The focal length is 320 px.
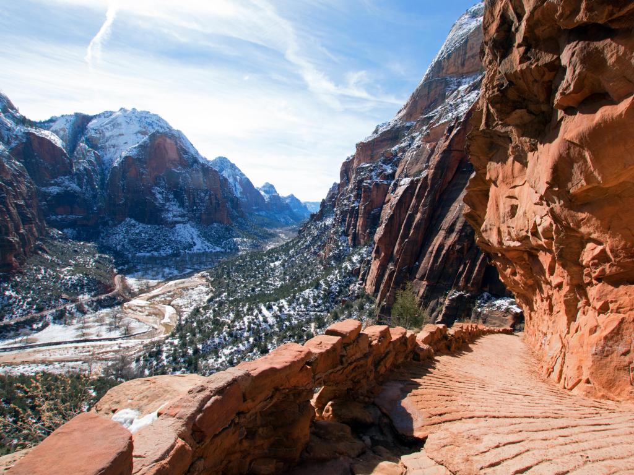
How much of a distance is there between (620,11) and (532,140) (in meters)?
4.55

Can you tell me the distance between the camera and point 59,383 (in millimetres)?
25984

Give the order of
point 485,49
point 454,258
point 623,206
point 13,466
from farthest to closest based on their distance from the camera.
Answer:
1. point 454,258
2. point 485,49
3. point 623,206
4. point 13,466

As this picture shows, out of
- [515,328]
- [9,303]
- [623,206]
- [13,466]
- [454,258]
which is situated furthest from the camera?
[9,303]

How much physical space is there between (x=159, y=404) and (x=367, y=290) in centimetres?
4589

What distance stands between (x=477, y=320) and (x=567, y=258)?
1090 inches

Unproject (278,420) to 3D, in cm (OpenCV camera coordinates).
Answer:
(-65, 308, 533)

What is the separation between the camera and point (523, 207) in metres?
12.3

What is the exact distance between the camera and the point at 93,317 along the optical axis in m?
66.2

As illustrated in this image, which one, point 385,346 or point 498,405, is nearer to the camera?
point 498,405

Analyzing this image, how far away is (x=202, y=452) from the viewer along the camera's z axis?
13.1ft

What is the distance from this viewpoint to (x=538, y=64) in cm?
883

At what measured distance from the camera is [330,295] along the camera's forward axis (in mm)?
52125

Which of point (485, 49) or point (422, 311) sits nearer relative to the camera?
point (485, 49)

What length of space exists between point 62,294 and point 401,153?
80107 mm

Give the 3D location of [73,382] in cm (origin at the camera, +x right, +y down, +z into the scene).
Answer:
(-2099, 1251, 2739)

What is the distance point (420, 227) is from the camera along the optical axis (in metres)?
43.9

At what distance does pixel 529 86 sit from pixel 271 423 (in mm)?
11483

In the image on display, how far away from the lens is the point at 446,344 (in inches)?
536

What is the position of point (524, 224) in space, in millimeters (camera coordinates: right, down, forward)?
(7993, -488, 12234)

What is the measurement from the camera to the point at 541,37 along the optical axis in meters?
8.58

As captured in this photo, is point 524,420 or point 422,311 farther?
point 422,311

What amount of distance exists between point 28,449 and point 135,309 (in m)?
79.3
